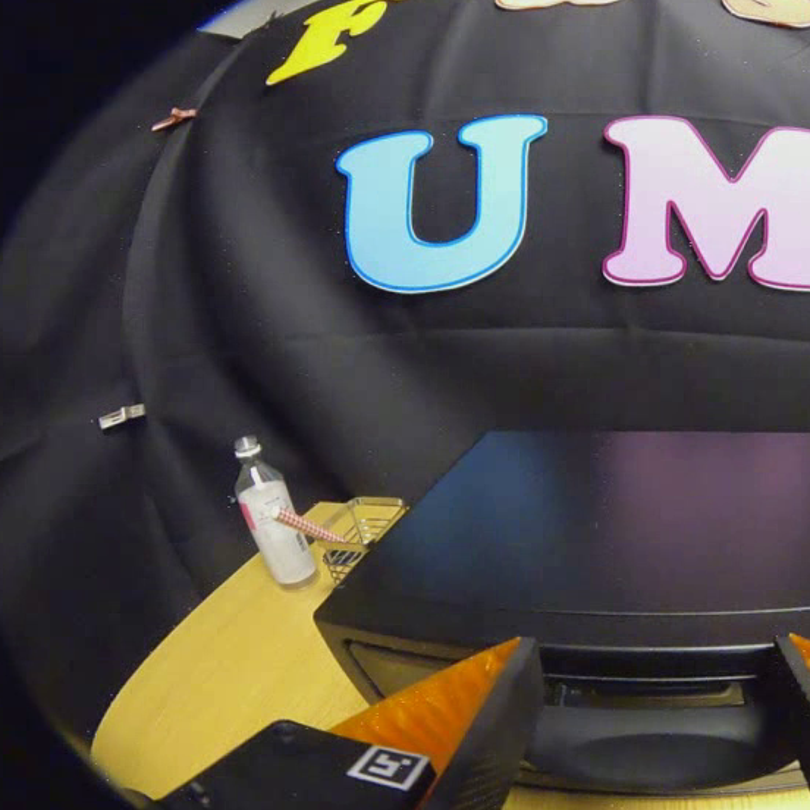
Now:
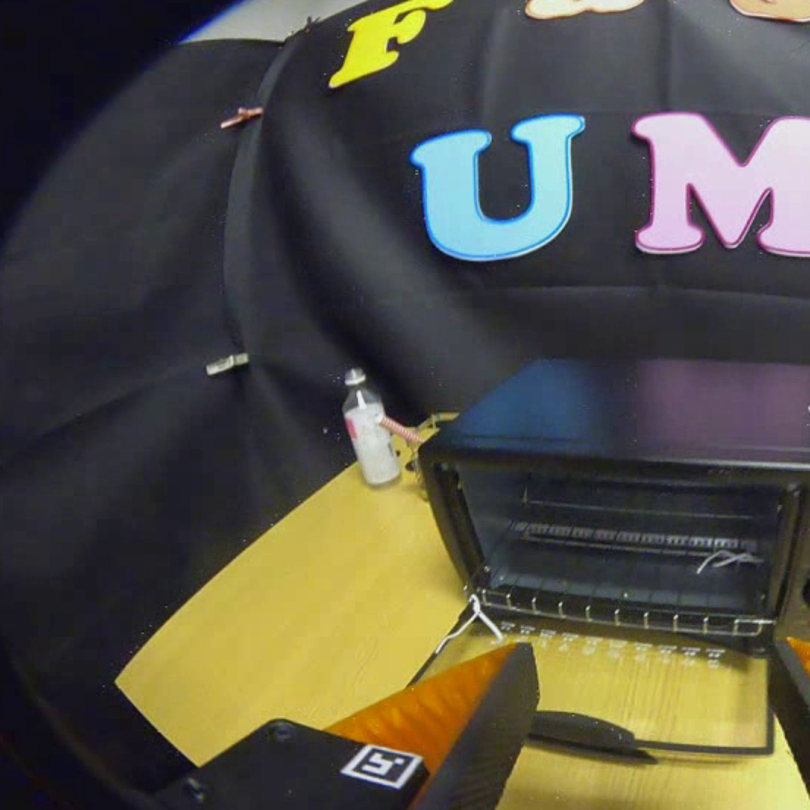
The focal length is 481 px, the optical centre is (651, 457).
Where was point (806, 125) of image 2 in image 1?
[804, 137]
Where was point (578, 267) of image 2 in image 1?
[530, 303]
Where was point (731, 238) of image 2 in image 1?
[718, 268]
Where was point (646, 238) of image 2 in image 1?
[616, 267]
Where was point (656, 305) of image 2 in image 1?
[625, 352]
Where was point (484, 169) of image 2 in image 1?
[422, 178]
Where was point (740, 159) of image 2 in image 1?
[730, 174]
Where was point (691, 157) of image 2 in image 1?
[674, 170]
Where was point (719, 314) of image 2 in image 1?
[701, 360]
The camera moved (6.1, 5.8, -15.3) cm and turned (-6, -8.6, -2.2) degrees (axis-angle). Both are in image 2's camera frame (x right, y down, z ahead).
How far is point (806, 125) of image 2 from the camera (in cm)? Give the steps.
In image 1: (804, 137)
Lens distortion: too large to triangulate
Depth by eye ≈ 60.6 cm
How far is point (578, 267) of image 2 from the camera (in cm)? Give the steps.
In image 1: (530, 303)
Lens distortion: too large to triangulate
Depth by eye ≈ 76.5 cm
